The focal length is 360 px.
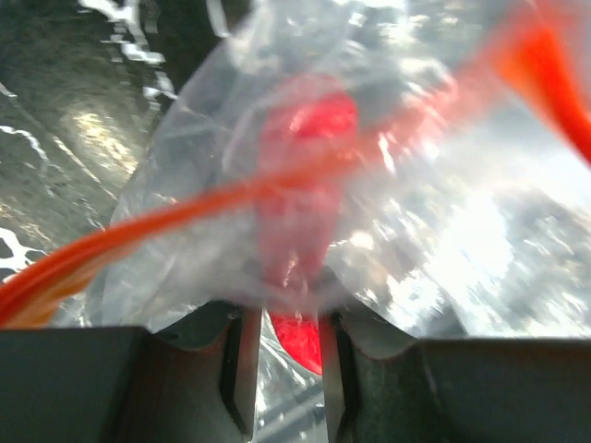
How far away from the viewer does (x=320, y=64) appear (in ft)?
0.44

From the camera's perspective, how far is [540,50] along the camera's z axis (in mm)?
151

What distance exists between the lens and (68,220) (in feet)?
0.46

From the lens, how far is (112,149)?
130 mm

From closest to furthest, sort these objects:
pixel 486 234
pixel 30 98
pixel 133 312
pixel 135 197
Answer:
pixel 30 98
pixel 135 197
pixel 133 312
pixel 486 234

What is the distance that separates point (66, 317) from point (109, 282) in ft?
0.09

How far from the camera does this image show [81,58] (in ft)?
0.38

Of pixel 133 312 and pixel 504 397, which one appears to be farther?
pixel 133 312

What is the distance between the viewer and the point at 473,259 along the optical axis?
0.673 ft

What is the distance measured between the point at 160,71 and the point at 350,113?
0.07m

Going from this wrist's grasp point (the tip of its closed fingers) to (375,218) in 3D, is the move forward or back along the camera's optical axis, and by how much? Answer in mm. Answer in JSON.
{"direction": "forward", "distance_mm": 28}

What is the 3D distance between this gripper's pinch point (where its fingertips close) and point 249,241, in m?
0.02

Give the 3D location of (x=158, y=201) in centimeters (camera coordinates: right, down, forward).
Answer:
(-5.5, -0.9, 14.3)

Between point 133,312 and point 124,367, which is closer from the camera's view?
point 124,367

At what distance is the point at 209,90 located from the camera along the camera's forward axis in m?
0.13

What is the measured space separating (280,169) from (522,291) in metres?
0.18

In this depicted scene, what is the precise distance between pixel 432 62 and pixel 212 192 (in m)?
0.10

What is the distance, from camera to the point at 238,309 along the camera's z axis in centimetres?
9.3

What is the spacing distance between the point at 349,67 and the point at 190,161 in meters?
0.07

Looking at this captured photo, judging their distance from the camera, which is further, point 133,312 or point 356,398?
point 133,312

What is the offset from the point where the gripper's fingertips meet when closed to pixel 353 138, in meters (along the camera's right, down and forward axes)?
(0.025, -0.055, 0.001)

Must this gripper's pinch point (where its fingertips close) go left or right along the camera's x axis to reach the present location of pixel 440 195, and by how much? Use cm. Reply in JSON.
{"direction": "right", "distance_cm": 7.4}

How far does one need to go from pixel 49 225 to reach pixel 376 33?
0.14 meters

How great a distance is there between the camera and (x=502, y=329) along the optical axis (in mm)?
235

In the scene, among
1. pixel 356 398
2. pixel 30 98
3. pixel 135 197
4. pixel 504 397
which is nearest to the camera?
pixel 504 397

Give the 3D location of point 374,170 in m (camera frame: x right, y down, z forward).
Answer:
(0.035, -0.025, 0.162)

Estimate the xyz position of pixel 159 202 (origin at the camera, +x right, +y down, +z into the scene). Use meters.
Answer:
(-0.055, -0.009, 0.144)
